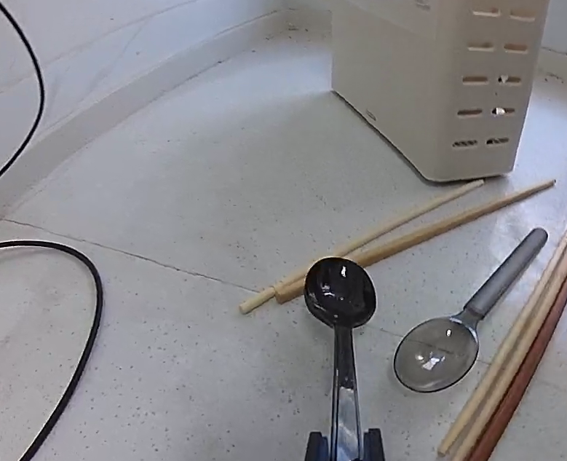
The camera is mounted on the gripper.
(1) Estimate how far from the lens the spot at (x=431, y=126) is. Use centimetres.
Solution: I'd say 27.9 centimetres.
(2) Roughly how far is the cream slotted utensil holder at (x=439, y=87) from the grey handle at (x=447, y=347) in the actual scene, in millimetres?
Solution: Looks like 162 millimetres.
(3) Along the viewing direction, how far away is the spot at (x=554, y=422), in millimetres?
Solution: The spot at (x=554, y=422) sits about 158 millimetres away.
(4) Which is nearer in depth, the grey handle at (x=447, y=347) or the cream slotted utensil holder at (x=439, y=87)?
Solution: The grey handle, it seems.
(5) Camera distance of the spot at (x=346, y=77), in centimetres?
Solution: The spot at (x=346, y=77) sits about 40.7 centimetres away.
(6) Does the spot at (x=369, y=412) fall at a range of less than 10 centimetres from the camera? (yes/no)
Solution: No
